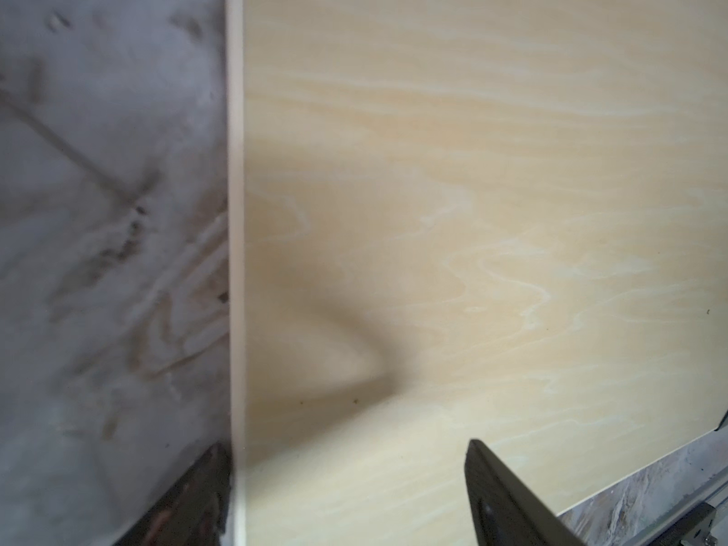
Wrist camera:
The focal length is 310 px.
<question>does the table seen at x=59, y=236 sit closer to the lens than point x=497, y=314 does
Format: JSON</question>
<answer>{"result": true}</answer>
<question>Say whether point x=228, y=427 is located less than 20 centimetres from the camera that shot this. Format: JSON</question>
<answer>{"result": true}</answer>
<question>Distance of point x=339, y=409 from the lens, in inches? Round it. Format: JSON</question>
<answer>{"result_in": 4}</answer>
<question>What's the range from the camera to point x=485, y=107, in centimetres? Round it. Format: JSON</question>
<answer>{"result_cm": 11}</answer>
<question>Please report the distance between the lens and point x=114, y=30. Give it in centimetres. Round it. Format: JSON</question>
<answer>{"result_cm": 7}</answer>
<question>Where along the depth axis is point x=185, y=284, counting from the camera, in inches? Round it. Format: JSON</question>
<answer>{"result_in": 3}</answer>
